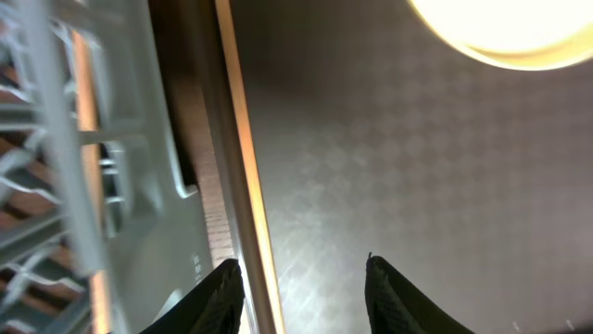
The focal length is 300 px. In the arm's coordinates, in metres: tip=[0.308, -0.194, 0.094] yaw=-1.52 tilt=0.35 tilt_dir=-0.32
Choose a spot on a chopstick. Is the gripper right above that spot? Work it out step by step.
Chopstick: at (243, 147)
Going straight down, the gripper lands at: (277, 199)
Offset right in the image ≈ -0.020 m
Offset up in the image ≈ 0.033 m
Image right, in the arm's axes = (cos(yaw), sin(yaw)) = (cos(-1.52), sin(-1.52)) = (0.051, -0.999)
Image up, in the arm's axes = (-sin(yaw), cos(yaw)) = (0.999, 0.051)
Move = offset right * image right + offset up * image up = -0.020 * (0.051, -0.999) + 0.033 * (0.999, 0.051) = (0.032, 0.022) m
Goal = tip + move = (0.308, -0.194) + (0.032, 0.022) = (0.340, -0.172) m
Distance to move = sqrt(0.032^2 + 0.022^2) = 0.039 m
Lined up (within 0.02 m)? 0.039 >= 0.02, so no
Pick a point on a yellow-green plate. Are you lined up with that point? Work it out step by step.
Yellow-green plate: at (501, 22)
Going straight down, the gripper lands at: (277, 199)
Offset right in the image ≈ 0.139 m
Offset up in the image ≈ 0.112 m
Image right, in the arm's axes = (cos(yaw), sin(yaw)) = (cos(-1.52), sin(-1.52)) = (0.051, -0.999)
Image up, in the arm's axes = (-sin(yaw), cos(yaw)) = (0.999, 0.051)
Move = offset right * image right + offset up * image up = 0.139 * (0.051, -0.999) + 0.112 * (0.999, 0.051) = (0.119, -0.133) m
Goal = tip + move = (0.308, -0.194) + (0.119, -0.133) = (0.427, -0.327) m
Distance to move = sqrt(0.119^2 + (-0.133)^2) = 0.178 m
Lined up (within 0.02 m)? 0.178 >= 0.02, so no
